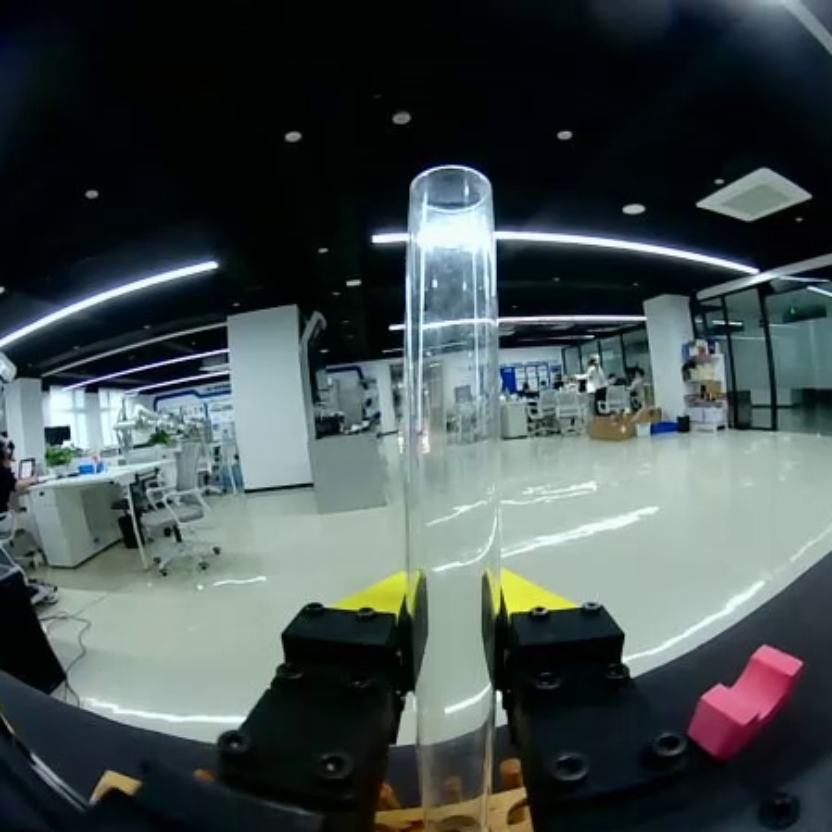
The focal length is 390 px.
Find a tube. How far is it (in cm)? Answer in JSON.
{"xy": [454, 545], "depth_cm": 8.5}
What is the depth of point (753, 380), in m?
4.685
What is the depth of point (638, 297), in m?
5.799
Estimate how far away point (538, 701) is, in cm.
6.1
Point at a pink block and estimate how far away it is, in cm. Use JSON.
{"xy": [725, 721], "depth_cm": 14.3}
